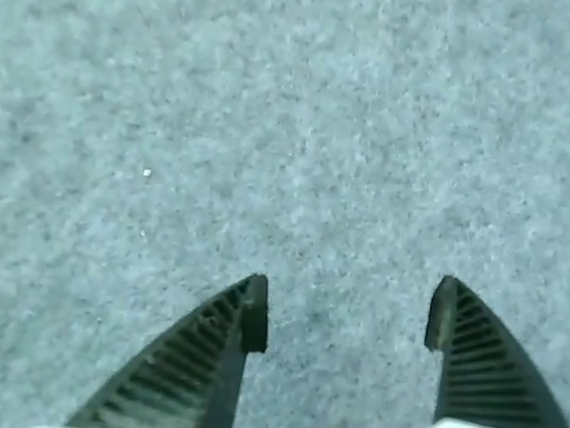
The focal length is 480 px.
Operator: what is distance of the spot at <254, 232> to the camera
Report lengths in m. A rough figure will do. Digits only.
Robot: 0.14
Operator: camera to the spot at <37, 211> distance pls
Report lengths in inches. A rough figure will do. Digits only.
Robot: 5
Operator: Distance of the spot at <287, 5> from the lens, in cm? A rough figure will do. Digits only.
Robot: 16
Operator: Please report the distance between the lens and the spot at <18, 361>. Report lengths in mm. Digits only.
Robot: 127
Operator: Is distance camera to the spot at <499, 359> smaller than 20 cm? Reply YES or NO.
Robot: YES
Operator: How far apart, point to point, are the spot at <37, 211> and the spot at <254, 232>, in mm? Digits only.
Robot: 59
